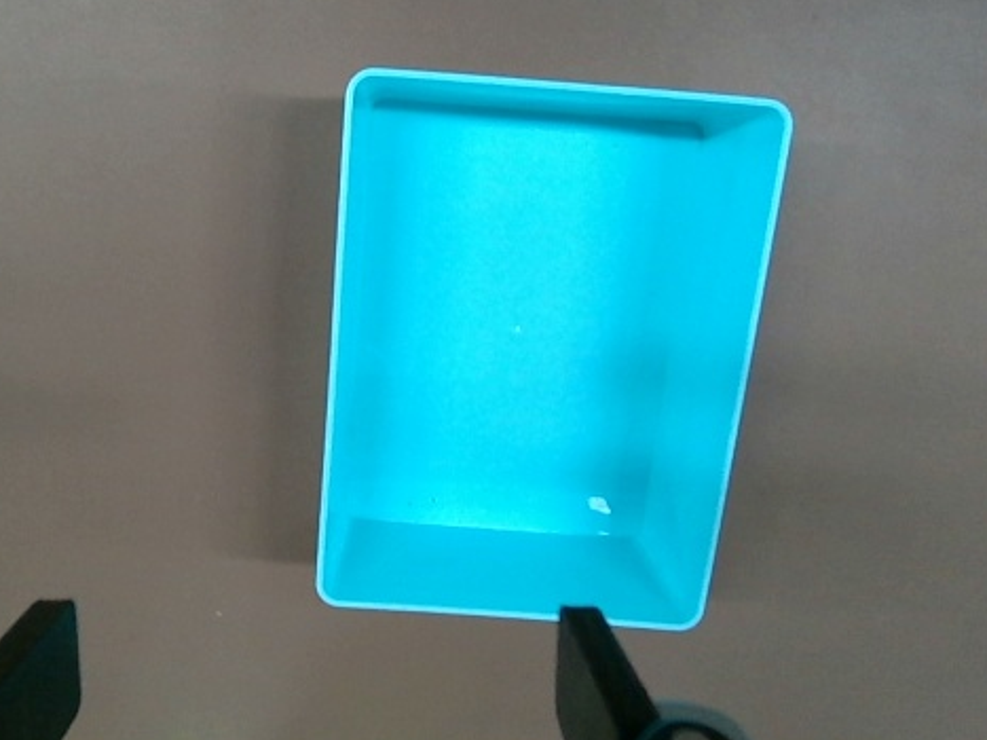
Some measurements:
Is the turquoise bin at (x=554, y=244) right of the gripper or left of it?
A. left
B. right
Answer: B
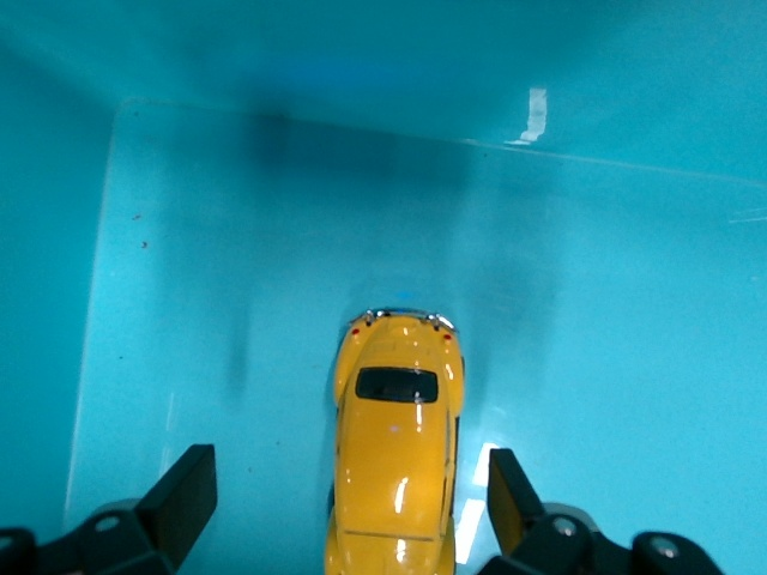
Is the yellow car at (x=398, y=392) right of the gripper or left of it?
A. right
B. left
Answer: A
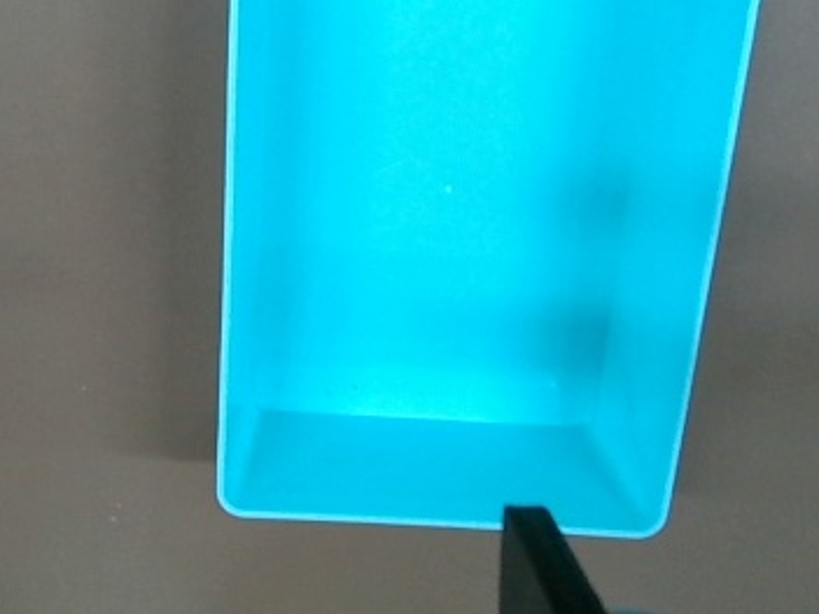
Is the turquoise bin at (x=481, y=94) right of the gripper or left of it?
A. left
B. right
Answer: B
